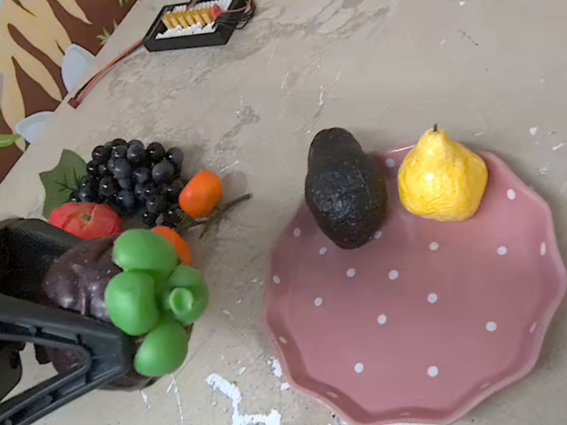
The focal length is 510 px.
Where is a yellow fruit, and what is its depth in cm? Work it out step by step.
Position in the image: (442, 180)
Opposite edges: (406, 156), (479, 207)
Span in the image = √((479 - 406)² + (207 - 156)²) = 89 px
Actual span ≈ 5.6 cm
Depth = focal length × actual span / span in the image = 510 × 5.6 / 89 = 32.1 cm
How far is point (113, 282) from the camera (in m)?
0.18
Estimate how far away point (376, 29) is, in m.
0.52
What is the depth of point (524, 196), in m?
0.33
